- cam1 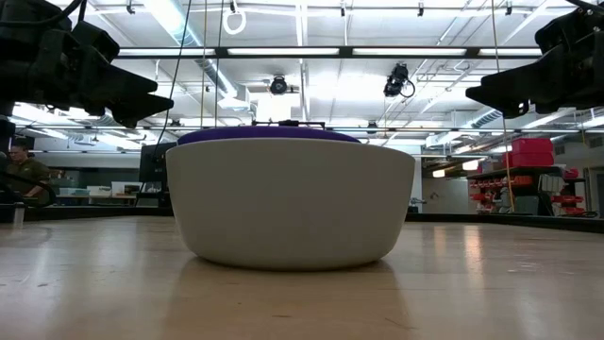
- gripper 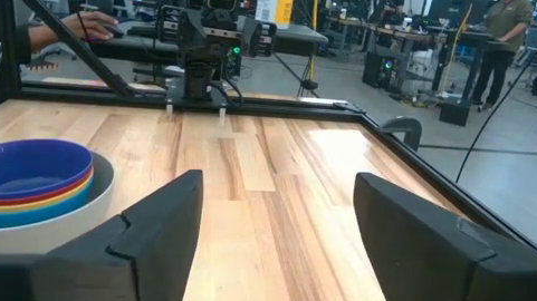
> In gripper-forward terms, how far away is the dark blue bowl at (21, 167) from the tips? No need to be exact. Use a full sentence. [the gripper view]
The approach-axis offset between the TCP and the dark blue bowl at (21, 167) is 23 cm.
